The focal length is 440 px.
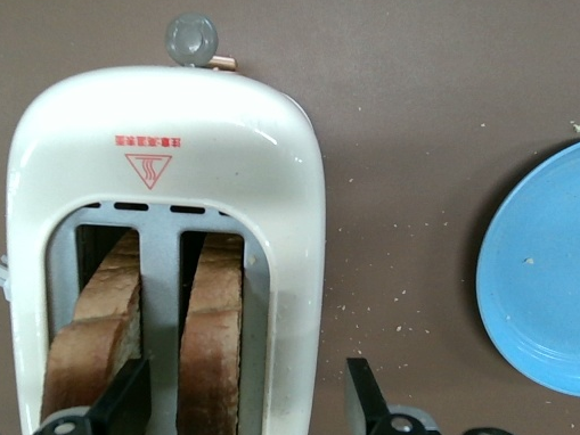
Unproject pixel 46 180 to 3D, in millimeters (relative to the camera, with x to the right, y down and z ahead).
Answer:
(-90, -14, 159)

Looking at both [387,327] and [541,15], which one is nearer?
[541,15]

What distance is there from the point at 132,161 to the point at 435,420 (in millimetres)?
335

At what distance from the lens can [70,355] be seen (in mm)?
141

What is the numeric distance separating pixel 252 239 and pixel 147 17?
8.32 inches

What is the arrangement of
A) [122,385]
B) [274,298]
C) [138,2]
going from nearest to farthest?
[122,385], [274,298], [138,2]

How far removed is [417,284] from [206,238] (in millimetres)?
205

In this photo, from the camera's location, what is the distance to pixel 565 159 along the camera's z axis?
30.2 centimetres

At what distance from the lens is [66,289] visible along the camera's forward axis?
17.5cm

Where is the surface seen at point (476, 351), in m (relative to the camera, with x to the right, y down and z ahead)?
(0.148, 0.106, 0.355)

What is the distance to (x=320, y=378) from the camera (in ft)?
1.186

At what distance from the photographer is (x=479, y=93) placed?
30.9 centimetres

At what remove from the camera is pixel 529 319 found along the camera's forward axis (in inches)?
13.39

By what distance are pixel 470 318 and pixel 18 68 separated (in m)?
0.383

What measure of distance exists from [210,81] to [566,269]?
0.305 metres

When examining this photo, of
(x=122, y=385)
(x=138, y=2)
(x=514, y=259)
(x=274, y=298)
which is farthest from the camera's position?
(x=514, y=259)

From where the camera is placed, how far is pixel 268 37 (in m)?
0.300

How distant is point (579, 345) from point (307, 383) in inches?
10.64

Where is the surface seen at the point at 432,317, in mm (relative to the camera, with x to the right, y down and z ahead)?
(111, 78, 349)

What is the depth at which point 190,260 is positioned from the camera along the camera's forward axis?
0.605 ft

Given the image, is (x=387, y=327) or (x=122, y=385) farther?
(x=387, y=327)

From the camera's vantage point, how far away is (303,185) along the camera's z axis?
16.5cm

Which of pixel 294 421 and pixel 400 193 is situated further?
pixel 400 193
